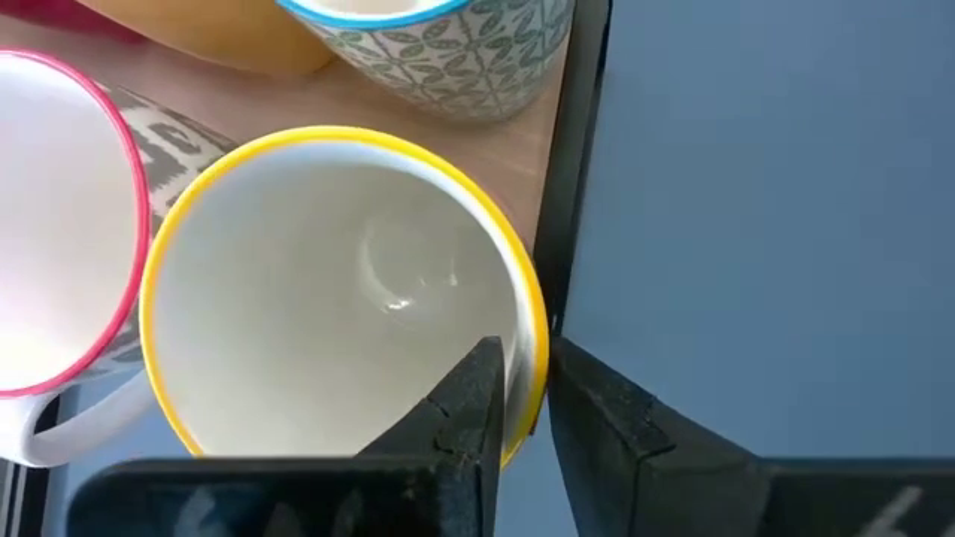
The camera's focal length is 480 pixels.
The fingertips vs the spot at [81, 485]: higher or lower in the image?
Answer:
higher
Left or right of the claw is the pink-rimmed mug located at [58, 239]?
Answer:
left
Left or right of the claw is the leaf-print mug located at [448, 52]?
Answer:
left
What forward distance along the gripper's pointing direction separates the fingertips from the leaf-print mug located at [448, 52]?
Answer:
4 centimetres
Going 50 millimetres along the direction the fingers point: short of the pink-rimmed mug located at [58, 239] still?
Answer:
no
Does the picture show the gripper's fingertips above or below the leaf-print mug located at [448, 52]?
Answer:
below
